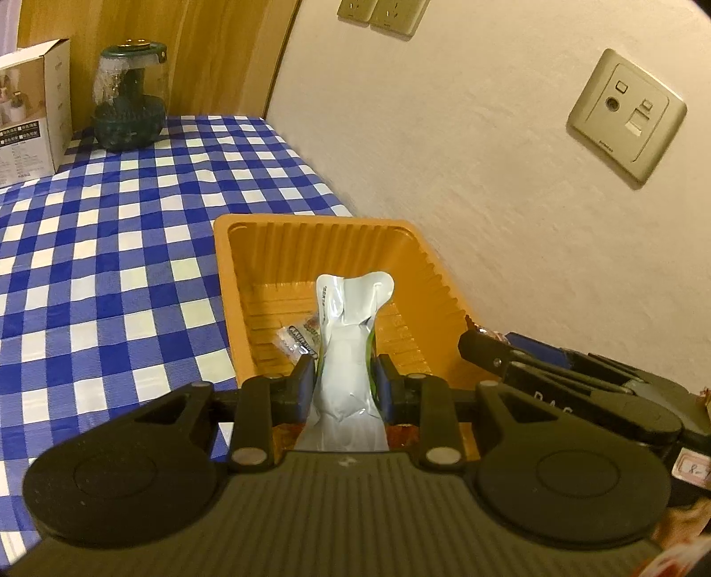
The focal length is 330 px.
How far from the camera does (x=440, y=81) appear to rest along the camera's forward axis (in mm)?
304

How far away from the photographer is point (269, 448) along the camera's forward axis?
63 mm

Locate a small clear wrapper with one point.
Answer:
(295, 339)

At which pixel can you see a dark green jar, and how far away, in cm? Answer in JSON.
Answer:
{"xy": [129, 100], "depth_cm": 34.2}

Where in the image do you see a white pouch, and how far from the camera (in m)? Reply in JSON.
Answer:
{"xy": [350, 337], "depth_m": 0.152}

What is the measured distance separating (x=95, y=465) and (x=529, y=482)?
0.282 ft

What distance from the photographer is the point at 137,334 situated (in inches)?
9.33

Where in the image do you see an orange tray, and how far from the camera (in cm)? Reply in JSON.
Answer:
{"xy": [310, 248], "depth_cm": 32.1}

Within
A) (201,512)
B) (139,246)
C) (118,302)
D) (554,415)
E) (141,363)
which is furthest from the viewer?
(139,246)

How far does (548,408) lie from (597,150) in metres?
0.242

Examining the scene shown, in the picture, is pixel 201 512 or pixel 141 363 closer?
pixel 201 512

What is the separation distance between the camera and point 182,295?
0.920 feet

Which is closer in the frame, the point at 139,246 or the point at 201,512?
the point at 201,512

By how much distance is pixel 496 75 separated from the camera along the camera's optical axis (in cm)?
25.1

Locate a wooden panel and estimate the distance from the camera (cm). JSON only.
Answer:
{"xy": [177, 53], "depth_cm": 41.5}

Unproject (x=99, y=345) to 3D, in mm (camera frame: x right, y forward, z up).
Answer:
(-204, 215, -54)

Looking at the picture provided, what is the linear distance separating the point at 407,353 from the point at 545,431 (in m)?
0.262

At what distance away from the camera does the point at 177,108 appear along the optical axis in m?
0.500

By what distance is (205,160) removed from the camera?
44.0cm

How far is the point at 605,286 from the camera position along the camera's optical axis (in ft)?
0.714

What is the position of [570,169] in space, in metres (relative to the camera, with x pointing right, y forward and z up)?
(0.191, 0.223, 0.095)

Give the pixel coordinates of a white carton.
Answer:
(33, 113)

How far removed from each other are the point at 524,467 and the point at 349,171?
17.63 inches
